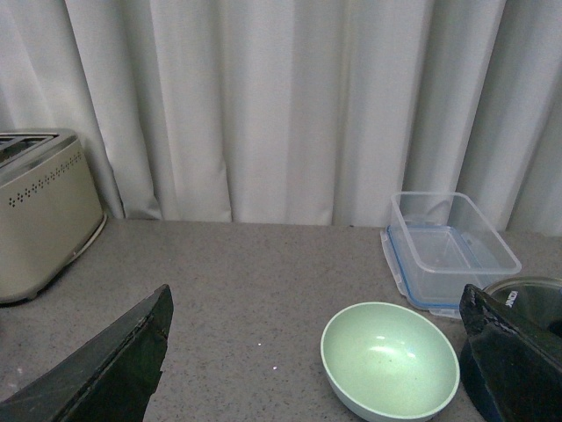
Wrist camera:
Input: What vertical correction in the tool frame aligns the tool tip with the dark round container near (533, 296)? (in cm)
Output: down: 19.8 centimetres
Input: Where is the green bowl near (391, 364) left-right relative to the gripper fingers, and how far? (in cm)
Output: right: 11.8 centimetres
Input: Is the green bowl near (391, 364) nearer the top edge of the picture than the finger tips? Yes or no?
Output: no
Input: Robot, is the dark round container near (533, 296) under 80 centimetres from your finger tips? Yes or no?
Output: yes
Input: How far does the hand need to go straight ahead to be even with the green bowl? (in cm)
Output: about 18.5 centimetres
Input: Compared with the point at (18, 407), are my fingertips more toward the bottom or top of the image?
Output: top
